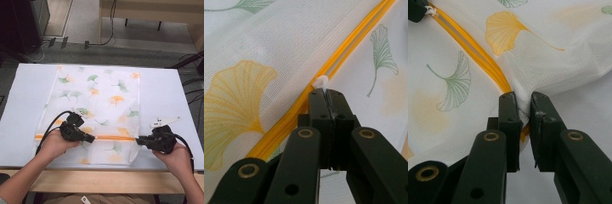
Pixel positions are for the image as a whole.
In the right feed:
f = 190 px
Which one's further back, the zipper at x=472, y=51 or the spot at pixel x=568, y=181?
the zipper at x=472, y=51
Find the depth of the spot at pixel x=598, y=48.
approximately 14.2 cm
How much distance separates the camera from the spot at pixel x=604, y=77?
approximately 14.6 cm
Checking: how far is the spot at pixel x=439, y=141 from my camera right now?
approximately 16.5 cm
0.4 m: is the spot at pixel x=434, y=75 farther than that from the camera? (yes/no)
no
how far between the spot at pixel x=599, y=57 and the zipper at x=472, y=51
approximately 11.1 cm
